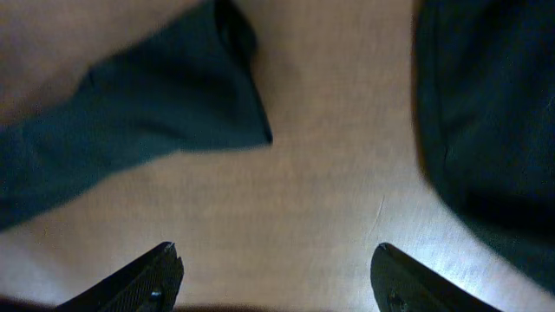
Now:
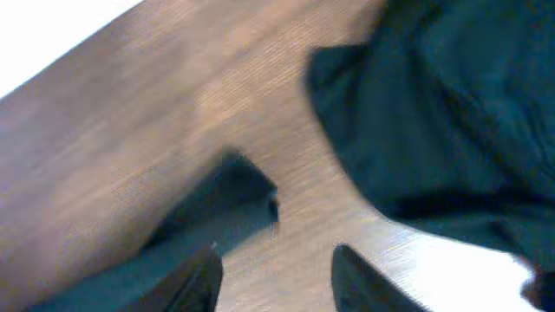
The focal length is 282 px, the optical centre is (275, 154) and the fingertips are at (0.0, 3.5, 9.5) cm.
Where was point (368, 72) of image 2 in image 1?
out of view
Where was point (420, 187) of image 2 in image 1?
[511, 187]
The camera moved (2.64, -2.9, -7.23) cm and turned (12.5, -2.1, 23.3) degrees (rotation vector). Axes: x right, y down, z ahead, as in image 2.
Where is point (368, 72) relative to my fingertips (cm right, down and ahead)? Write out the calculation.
In image 1: out of view, so can't triangulate
Estimated depth ≈ 23.1 cm
Right of the camera = (x − centre x) × depth / focal length = (368 − 275) × 23.1 / 282 = 7.6 cm
Down from the camera = (y − centre y) × depth / focal length = (72 − 154) × 23.1 / 282 = -6.7 cm
Offset = (right, down, depth) − fingertips = (7.6, -6.7, 23.1) − (0.0, 3.5, 9.5) = (7.6, -10.2, 13.6) cm
If I closed now, would that point be between the fingertips? no
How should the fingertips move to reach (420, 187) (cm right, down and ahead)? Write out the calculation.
In image 1: (511, 187)
Lens distortion: small
With the camera's turn undone = (511, 187) rotated by (-12.5, 2.1, -23.3) degrees = (538, 147)
Parallax in x = 538 − 420 = 118 px
Pixels from centre = 538 − 275 = 263 px
Depth = (focal length × move right − pixels from centre × move ahead) / parallax = (282 × 2.64 − 263 × (-7.23)) / 118 = (744.48 − (-1901.49)) / 118 = 2645.97 / 118 = 22.4 cm
Right of the camera = (x − centre x) × depth / focal length = (420 − 275) × 22.4 / 282 = 11.5 cm
Down from the camera = (y − centre y) × depth / focal length = (187 − 154) × 22.4 / 282 = 2.6 cm
Offset = (right, down, depth) − fingertips = (11.5, 2.6, 22.4) − (0.0, 3.5, 9.5) = (11.5, -0.9, 12.9) cm
If I closed now, would that point be between the fingertips? no
